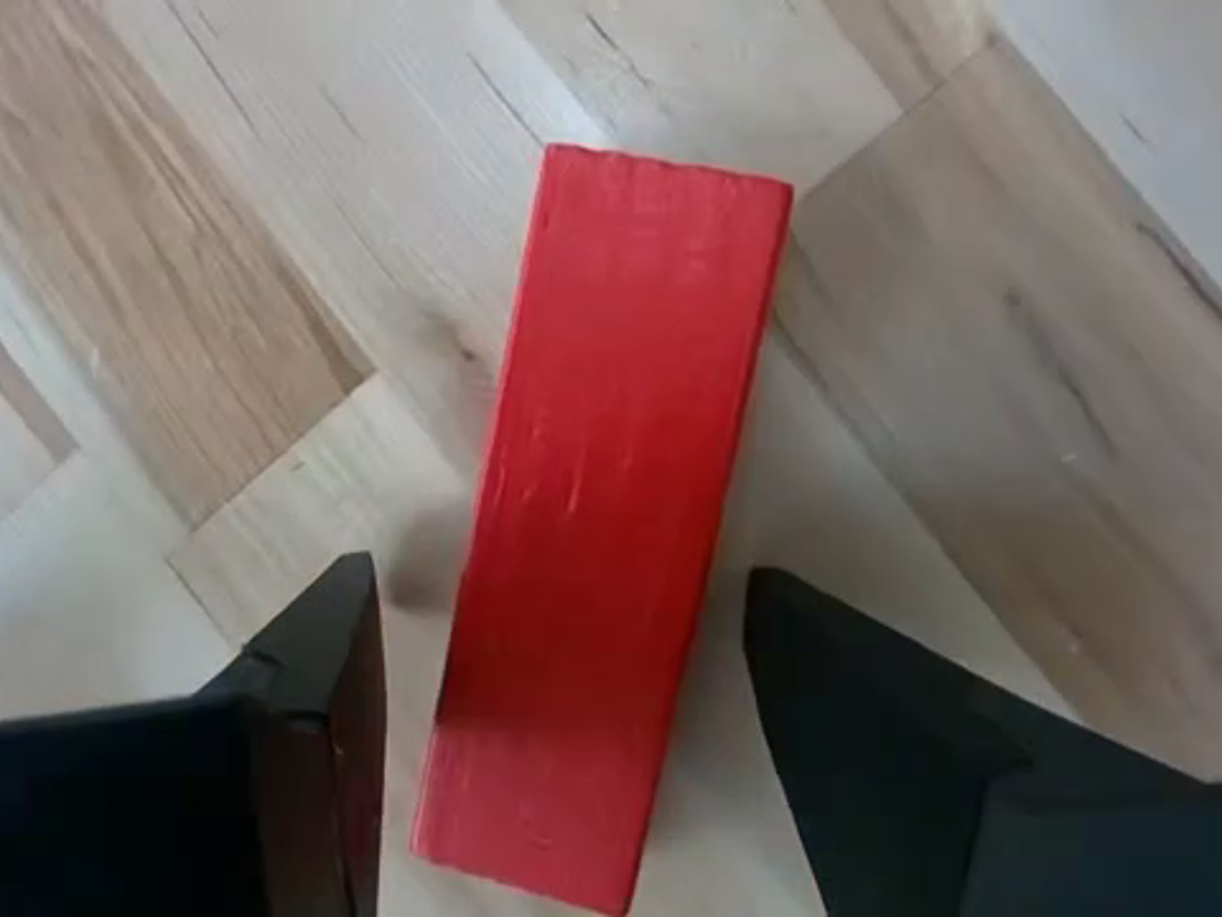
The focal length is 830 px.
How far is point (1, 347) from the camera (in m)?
0.113
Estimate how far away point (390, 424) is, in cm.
10.4
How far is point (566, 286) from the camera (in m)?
0.085
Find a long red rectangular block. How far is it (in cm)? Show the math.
Position in the image: (607, 497)
Endpoints: (477, 505), (714, 551)
Size in pixels = √((714 - 477)² + (551 - 505)²) = 241 px
True size ≈ 2.6 cm
Depth = focal length · true size / size in pixels = 830 · 2.6 / 241 = 9.0 cm
